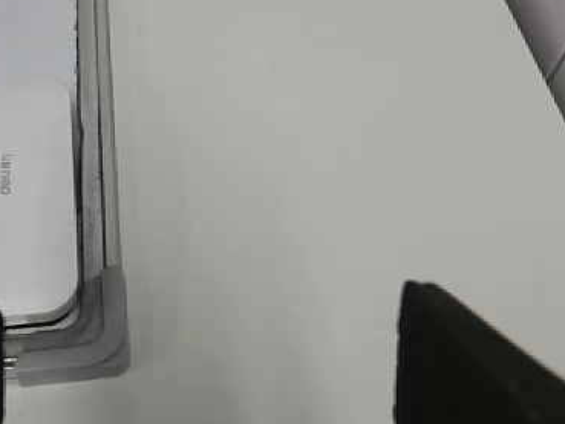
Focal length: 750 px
can u tell if the eraser is left or right of gripper
Left.

What's the forward offset of the eraser from the fingertips along the tool axis? Measure in meters.
0.203 m.

